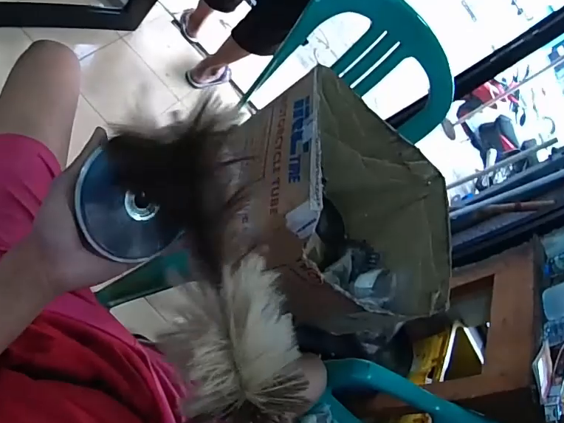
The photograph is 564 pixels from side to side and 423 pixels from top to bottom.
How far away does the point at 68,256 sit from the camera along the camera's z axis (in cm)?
34.0

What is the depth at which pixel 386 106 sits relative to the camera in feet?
11.388

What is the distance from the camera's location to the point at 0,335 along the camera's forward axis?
0.305 metres

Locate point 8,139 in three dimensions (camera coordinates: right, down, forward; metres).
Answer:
(-0.338, -0.091, 0.488)

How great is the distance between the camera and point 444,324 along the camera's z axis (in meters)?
1.663

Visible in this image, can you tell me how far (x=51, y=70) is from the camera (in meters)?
0.561

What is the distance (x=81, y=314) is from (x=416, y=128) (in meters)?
0.782

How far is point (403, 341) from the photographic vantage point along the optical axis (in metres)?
1.631

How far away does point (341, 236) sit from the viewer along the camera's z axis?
1.059 meters

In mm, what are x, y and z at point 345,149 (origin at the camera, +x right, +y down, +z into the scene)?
(138, -130, 960)

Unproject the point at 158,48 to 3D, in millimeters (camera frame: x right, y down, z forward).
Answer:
(-447, -626, 1604)

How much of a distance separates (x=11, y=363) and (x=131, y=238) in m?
0.163

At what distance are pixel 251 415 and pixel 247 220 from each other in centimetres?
35.3

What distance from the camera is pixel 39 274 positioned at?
327 mm

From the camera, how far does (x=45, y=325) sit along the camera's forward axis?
387 millimetres
